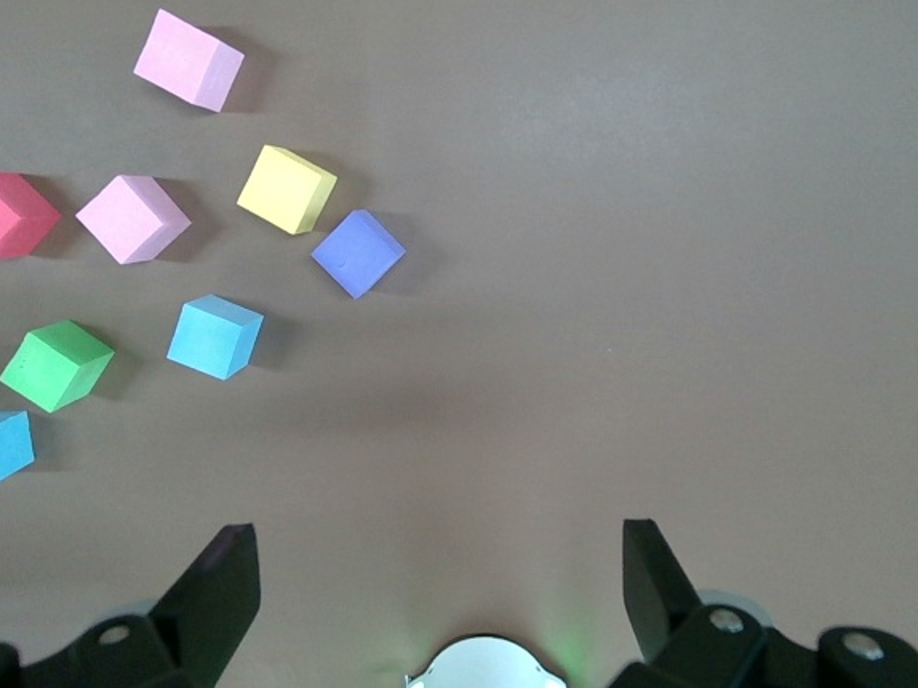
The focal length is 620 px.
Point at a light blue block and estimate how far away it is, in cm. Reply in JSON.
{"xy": [216, 328], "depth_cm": 60.0}
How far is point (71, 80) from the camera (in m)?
0.618
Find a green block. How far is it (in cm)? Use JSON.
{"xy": [56, 367], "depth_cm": 60.6}
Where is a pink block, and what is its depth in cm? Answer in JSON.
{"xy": [187, 63], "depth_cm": 55.6}
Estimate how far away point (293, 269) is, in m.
0.647
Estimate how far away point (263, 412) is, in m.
0.675
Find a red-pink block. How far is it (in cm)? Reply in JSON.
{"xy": [10, 216], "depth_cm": 58.3}
